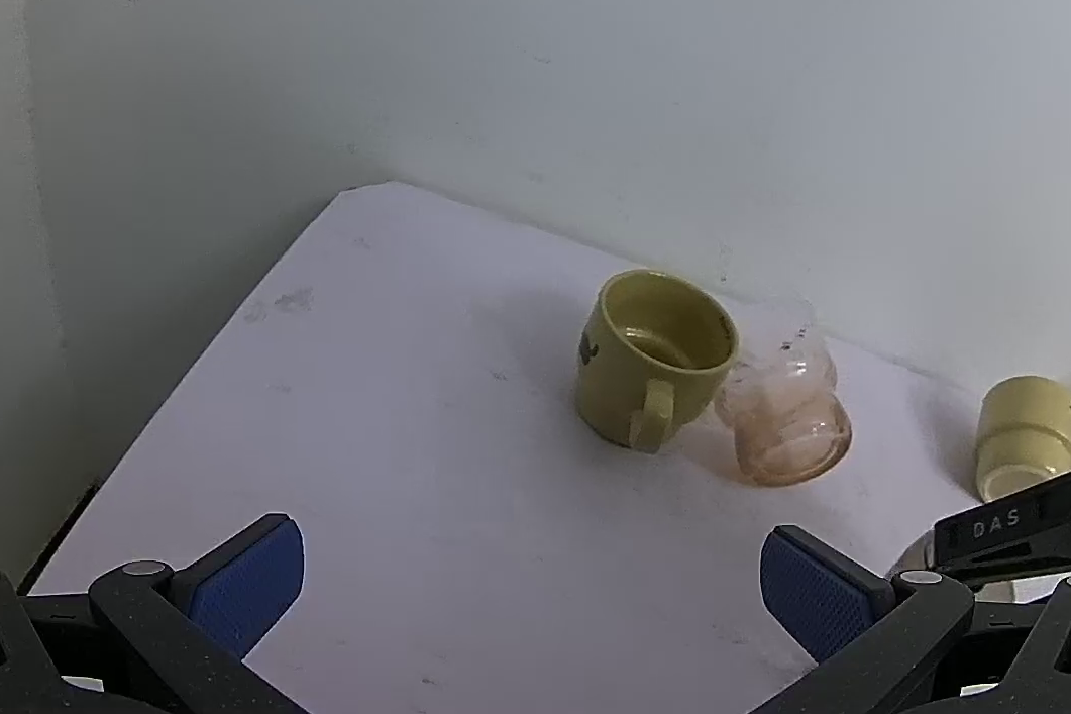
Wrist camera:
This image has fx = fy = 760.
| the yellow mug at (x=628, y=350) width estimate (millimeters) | 75 |
